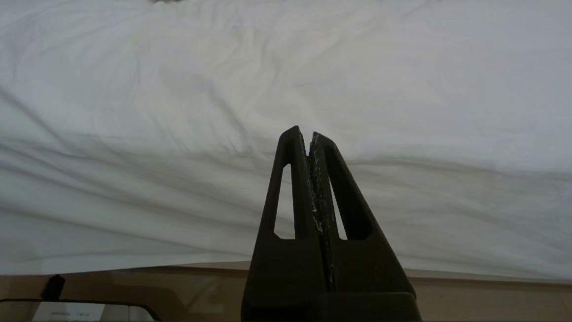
How far back from the lens is the point at (533,240) in cm?
=> 38.3
Report the depth value at the point at (425,204). [cm]
=> 35.6
Looking at this photo, what's the depth of the point at (143,43) in cm?
=> 34.6
Distance, the point at (559,241) to the point at (143,43) in cm?
=> 53.1
From the point at (425,204), how far is the point at (253,199) in cm?
=> 19.1
Please compare the point at (61,62) and the point at (548,244) and say which is nearer to the camera.
=> point at (61,62)
Report the depth value at the point at (559,241). [cm]
=> 38.0
Please report the distance between the lens and the point at (253,199). [cm]
=> 34.5
